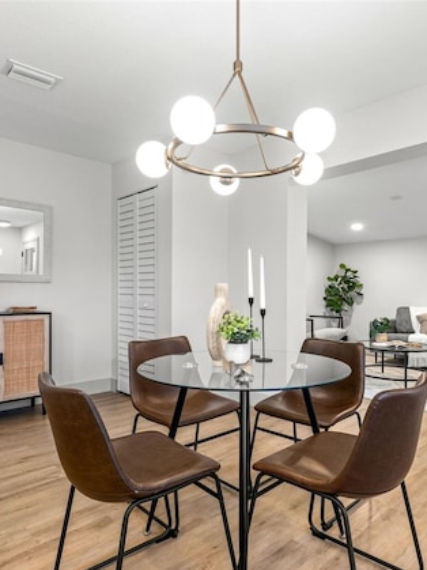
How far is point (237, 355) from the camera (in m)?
1.82
